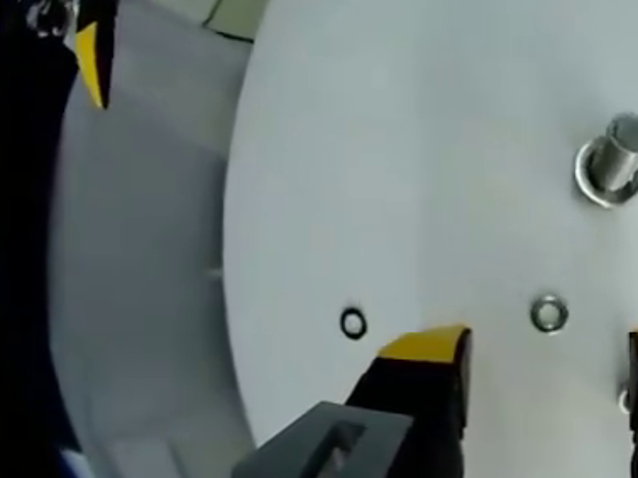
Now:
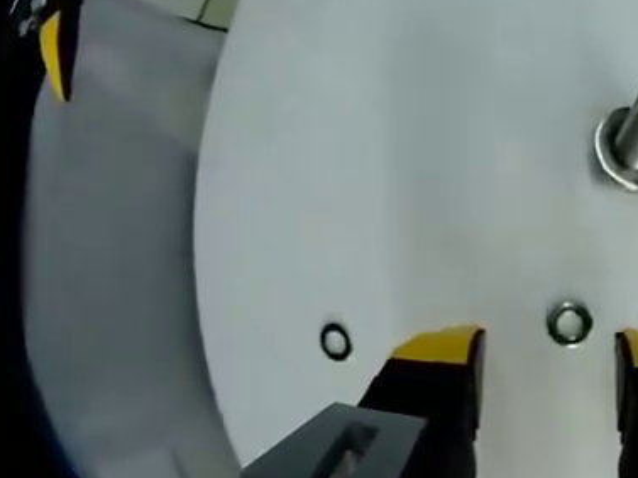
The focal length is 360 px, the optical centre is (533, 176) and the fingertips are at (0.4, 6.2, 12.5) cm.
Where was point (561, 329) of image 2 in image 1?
[542, 319]
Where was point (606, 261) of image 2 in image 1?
[583, 266]
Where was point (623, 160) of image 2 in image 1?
[598, 182]
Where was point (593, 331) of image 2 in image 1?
[569, 321]
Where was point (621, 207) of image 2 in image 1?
[596, 221]
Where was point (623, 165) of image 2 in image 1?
[597, 186]
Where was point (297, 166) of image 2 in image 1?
[320, 173]
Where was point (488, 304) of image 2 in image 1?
[482, 297]
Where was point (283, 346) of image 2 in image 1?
[306, 327]
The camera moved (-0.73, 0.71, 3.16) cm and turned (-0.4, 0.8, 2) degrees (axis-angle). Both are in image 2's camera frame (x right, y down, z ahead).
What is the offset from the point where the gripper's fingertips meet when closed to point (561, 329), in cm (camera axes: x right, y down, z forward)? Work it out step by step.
Same point in image 1: (542, 319)
Lens distortion: too large to triangulate
Depth by eye ≈ 14.0 cm
Right of the camera ≈ 1.2 cm
Down from the camera ≈ 6.3 cm
Offset = (right, down, depth) - fingertips = (1.2, 6.3, 14.0) - (0.4, 6.2, 12.5) = (0.8, 0.1, 1.5) cm
Between the fingers? maybe
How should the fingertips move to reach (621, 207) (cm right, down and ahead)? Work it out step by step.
Same point in image 1: (596, 221)
Lens distortion: small
With the camera's turn undone = (596, 221) rotated by (0.4, -0.8, -2) degrees = (592, 216)
Shift in x = 592 - 621 = -29 px
Pixels from centre = 592 - 533 = 59 px
Depth = (focal length * move right - pixels from centre * move ahead) / shift = (360 * (-0.73) - 59 * 3.16) / (-29) = (-262.8 - 186.44) / (-29) = -449.24 / (-29) = 15.5 cm
Right of the camera = (x - centre x) * depth / focal length = (621 - 533) * 15.5 / 360 = 3.8 cm
Down from the camera = (y - centre y) * depth / focal length = (207 - 176) * 15.5 / 360 = 1.3 cm
Offset = (right, down, depth) - fingertips = (3.8, 1.3, 15.5) - (0.4, 6.2, 12.5) = (3.4, -4.9, 3.0) cm
Between the fingers? no
